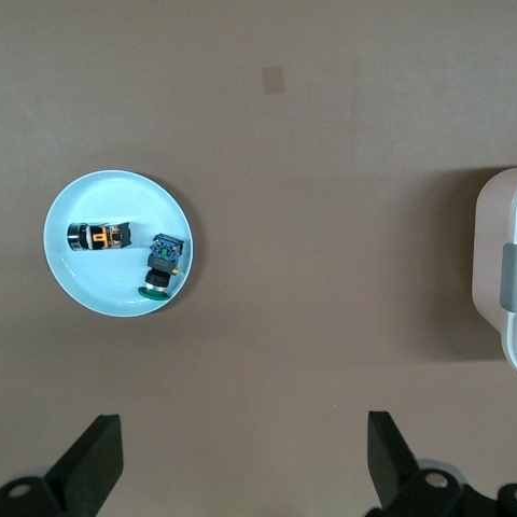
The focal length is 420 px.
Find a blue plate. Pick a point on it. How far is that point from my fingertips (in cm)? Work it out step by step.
Where the fingertips would meet: pixel (247, 421), depth ≈ 16.4 cm
Blue plate: pixel (101, 279), depth ≈ 54.1 cm
Ahead = object depth - fingertip depth = 54.1 - 16.4 = 37.7 cm
Right of the fingertips ≈ -21.3 cm
Down from the fingertips ≈ -4.1 cm
Total distance = sqrt(ahead^2 + right^2 + down^2) = sqrt(37.7^2 + (-21.3)^2 + (-4.1)^2) = 43.5 cm
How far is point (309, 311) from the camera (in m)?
0.551
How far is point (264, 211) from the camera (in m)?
0.523
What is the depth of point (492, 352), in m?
0.562
